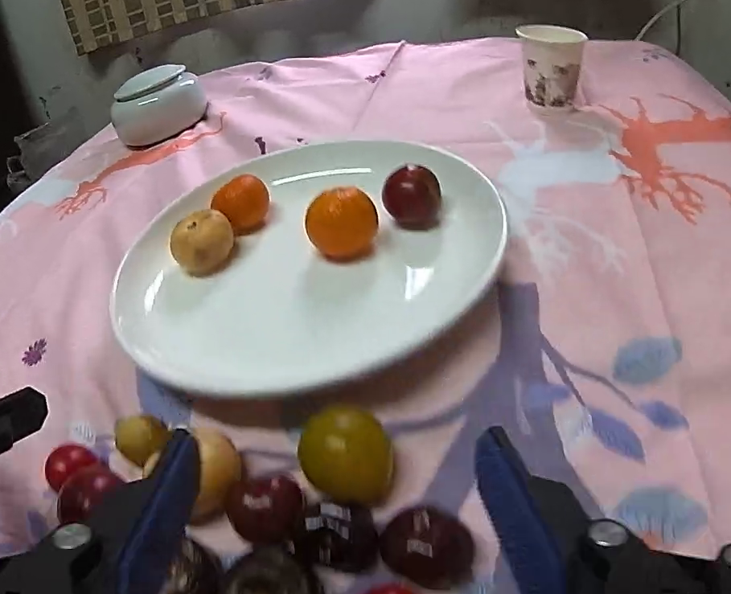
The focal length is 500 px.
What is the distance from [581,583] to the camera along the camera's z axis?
0.07 metres

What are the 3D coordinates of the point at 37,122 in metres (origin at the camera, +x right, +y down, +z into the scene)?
(-1.201, -0.658, 1.453)

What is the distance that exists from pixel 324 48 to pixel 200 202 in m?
0.97

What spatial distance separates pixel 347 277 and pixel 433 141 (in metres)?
0.21

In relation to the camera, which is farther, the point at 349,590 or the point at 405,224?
the point at 405,224

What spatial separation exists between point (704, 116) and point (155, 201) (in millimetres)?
556

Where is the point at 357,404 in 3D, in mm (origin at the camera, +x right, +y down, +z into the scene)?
(-4, 52, 236)

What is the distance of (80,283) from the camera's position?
36.9 centimetres

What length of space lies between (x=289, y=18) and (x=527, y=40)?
0.92 metres

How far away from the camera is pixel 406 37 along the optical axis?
1.11 m

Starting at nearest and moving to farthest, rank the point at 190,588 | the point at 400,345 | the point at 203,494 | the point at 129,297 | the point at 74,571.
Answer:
the point at 74,571 → the point at 190,588 → the point at 203,494 → the point at 400,345 → the point at 129,297

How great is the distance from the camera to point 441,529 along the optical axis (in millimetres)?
160

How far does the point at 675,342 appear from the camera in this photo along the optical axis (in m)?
0.22

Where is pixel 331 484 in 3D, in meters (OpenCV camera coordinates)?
(-0.013, 0.074, 0.185)

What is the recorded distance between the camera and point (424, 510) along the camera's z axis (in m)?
0.17

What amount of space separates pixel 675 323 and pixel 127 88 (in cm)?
66.8

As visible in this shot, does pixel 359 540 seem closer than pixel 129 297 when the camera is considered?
Yes

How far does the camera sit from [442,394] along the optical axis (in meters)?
0.23

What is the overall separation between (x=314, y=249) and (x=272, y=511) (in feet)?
0.63

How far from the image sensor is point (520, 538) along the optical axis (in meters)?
0.09

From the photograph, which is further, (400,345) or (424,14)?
(424,14)

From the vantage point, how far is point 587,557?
0.07 metres

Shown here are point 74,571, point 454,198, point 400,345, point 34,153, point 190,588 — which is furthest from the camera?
point 34,153
